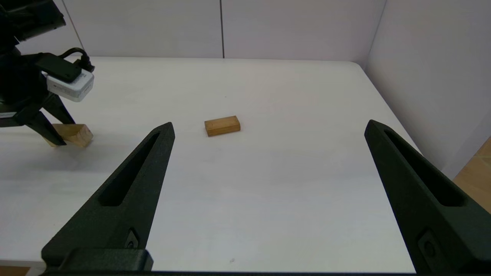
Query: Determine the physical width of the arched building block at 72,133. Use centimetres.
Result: ~3.2cm
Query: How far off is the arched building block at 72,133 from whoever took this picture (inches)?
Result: ~16.0in
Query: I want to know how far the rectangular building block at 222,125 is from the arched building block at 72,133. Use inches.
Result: ~10.1in
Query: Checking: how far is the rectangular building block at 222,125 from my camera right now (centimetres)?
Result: ~44.6cm
